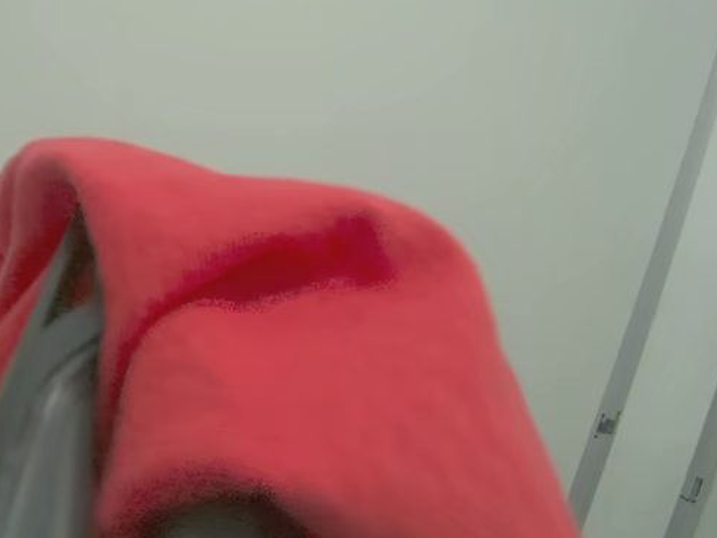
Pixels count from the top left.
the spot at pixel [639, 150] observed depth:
120.3 cm
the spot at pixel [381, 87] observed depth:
79.1 cm
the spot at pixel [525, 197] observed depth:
103.7 cm
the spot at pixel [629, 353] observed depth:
120.6 cm
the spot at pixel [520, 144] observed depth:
99.5 cm
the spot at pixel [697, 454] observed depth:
113.8 cm
